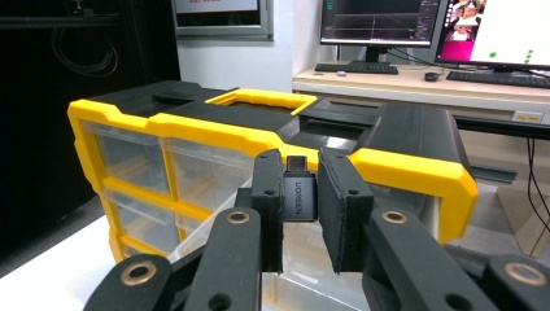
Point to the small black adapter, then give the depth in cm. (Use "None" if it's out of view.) (298, 195), 9 cm
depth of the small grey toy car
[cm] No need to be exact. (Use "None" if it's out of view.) None
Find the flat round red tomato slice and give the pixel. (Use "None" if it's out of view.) None
